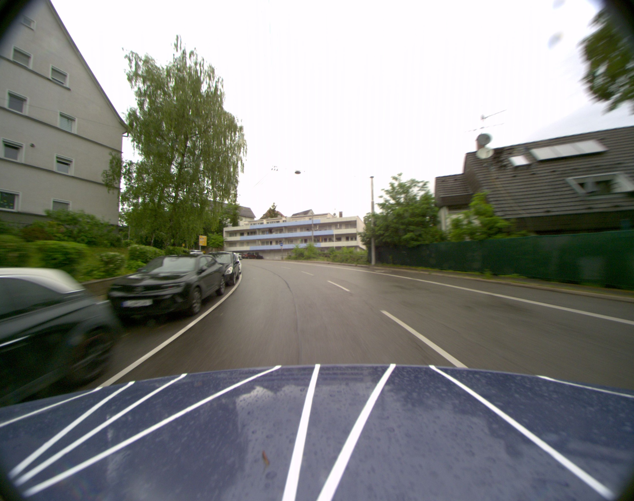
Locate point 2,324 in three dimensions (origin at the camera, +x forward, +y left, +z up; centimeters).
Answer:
(204, 289, -66)

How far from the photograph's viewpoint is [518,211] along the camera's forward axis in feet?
38.3

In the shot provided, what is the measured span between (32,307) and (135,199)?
14.5 metres

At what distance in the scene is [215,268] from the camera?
788 cm

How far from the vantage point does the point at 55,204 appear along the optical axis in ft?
47.1

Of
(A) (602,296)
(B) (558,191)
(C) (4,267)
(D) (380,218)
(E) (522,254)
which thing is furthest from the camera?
(D) (380,218)

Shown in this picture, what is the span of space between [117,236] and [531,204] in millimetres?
25142

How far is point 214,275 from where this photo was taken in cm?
732

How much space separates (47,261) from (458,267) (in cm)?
1712

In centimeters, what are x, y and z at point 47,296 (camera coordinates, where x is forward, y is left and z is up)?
(256, 312, -50)

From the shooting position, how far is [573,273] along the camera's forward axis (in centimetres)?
811

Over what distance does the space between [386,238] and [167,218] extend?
1638 centimetres

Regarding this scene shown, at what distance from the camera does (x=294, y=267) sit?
2271 cm

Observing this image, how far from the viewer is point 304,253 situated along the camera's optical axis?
37483 mm

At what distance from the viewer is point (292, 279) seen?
13.2m

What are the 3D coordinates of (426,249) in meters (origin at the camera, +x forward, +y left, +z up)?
(15.51, -7.52, 0.26)

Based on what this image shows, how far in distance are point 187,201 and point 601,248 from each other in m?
20.9

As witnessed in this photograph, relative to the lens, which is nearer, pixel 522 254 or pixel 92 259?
pixel 92 259

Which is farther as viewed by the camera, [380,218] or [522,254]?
[380,218]

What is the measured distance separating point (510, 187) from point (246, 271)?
18.5m

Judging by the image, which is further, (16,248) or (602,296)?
(602,296)

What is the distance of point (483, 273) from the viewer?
1148cm

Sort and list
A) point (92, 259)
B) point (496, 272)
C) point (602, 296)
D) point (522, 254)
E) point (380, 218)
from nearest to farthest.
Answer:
point (602, 296) → point (92, 259) → point (522, 254) → point (496, 272) → point (380, 218)
